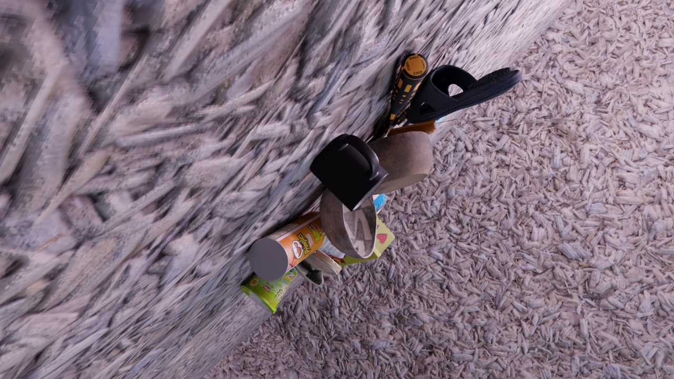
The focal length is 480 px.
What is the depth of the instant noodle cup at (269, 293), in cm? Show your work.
Opposite edges: (294, 269), (270, 311)
Physical size across the line of sight ≈ 11.3 cm
Apparent size = sqrt((294 - 270)^2 + (311 - 269)^2) = 48 px
Distance = focal length * physical size / apparent size = 480 * 11.3 / 48 = 113.0 cm
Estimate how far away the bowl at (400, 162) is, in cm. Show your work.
Opposite edges: (368, 144), (431, 144)
Physical size across the line of sight ≈ 11.5 cm
Apparent size = 431 - 368 = 63 px
Distance = focal length * physical size / apparent size = 480 * 11.5 / 63 = 87.6 cm
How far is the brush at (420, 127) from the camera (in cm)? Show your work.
Opposite edges: (387, 134), (444, 122)
Physical size across the line of sight ≈ 10.6 cm
Apparent size = sqrt((444 - 387)^2 + (134 - 122)^2) = 58 px
Distance = focal length * physical size / apparent size = 480 * 10.6 / 58 = 87.7 cm
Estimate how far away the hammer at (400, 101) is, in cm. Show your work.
Opposite edges: (416, 53), (382, 137)
Physical size across the line of sight ≈ 14.5 cm
Apparent size = sqrt((416 - 382)^2 + (137 - 53)^2) = 91 px
Distance = focal length * physical size / apparent size = 480 * 14.5 / 91 = 76.5 cm
